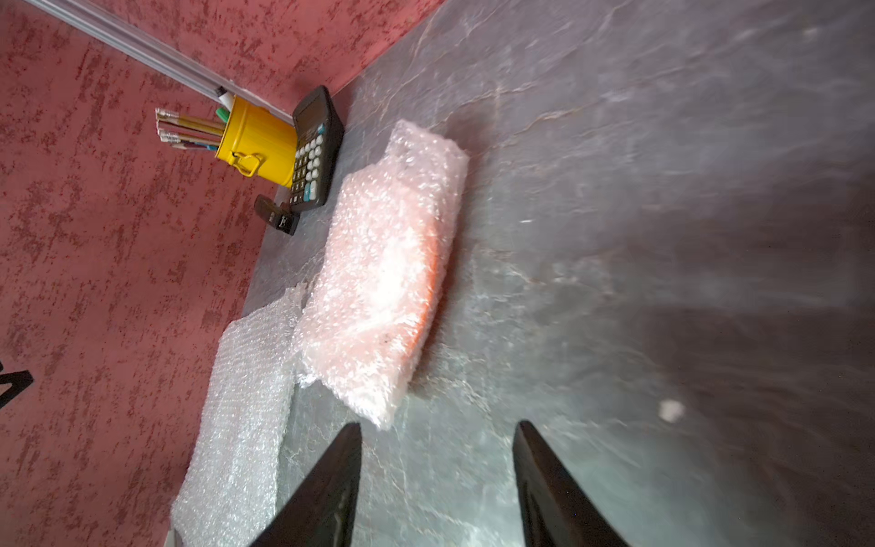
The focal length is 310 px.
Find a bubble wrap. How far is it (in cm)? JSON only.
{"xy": [366, 322], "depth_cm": 19.6}
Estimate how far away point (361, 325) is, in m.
0.197
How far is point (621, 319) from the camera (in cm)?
12.4
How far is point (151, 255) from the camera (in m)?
0.564
